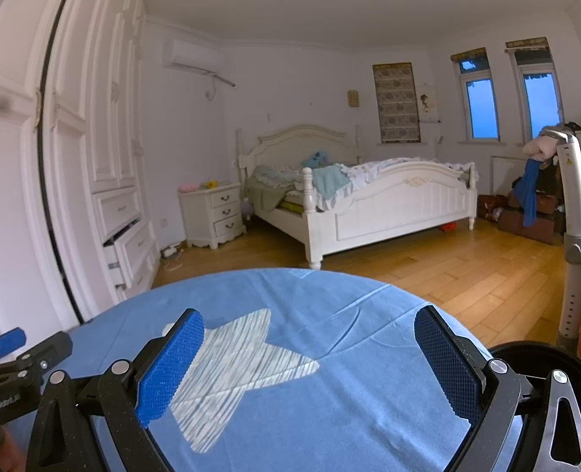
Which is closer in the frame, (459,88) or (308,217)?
(308,217)

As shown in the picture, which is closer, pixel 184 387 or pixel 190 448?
pixel 190 448

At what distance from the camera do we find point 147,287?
5.237ft

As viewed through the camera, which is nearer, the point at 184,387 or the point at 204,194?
the point at 184,387

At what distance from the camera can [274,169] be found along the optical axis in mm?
3047

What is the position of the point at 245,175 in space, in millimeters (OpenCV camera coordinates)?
(-590, -777, 3307)

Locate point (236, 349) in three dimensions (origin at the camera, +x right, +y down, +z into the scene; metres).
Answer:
(-0.063, 0.128, 0.275)

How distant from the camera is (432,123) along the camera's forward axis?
333.5cm

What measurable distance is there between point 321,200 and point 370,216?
0.410 metres

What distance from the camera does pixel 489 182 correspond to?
267.5 cm

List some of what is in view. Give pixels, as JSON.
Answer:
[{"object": "chair", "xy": [575, 221]}, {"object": "black round bin", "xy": [558, 360]}]

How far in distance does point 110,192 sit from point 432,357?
147.9 cm

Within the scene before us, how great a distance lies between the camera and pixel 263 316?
33.7cm

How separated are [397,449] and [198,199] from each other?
2600 mm

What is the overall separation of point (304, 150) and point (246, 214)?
1260mm

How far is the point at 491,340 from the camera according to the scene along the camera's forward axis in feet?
2.677

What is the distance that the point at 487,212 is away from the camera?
243.3 cm

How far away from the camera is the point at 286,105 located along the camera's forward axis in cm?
334.7
